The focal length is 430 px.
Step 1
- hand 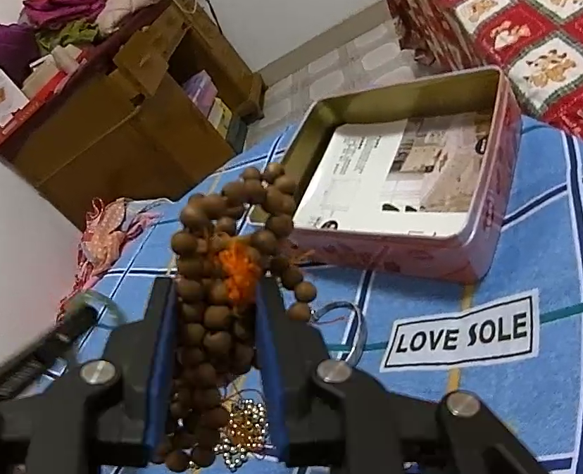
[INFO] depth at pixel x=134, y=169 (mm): 1329
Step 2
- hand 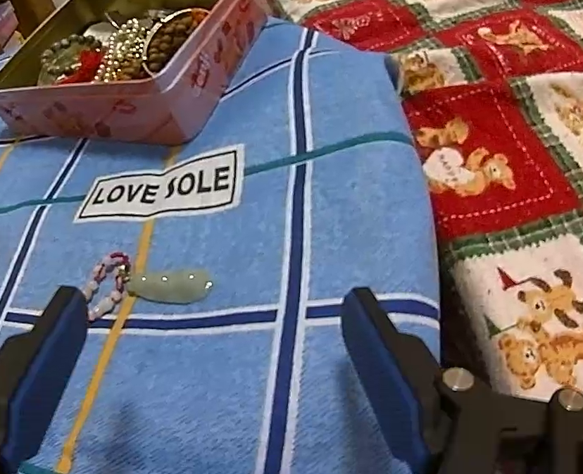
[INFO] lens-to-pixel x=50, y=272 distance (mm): 206
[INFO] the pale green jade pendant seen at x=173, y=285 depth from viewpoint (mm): 187
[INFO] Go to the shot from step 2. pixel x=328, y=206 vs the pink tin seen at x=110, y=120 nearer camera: pixel x=328, y=206
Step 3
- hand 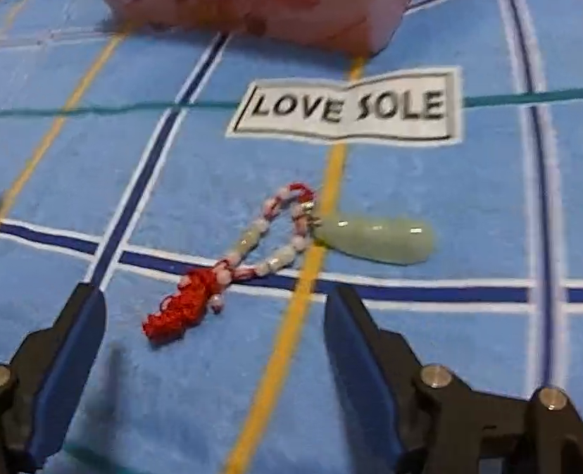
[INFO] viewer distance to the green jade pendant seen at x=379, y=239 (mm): 143
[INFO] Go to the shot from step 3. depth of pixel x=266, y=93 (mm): 191
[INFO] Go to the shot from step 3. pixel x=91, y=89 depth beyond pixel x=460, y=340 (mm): 104
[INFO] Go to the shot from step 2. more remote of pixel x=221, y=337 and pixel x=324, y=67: pixel x=324, y=67
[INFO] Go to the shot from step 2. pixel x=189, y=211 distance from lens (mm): 211
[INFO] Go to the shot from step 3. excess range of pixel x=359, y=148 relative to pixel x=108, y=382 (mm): 33
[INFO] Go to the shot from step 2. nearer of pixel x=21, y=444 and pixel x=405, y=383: pixel x=21, y=444
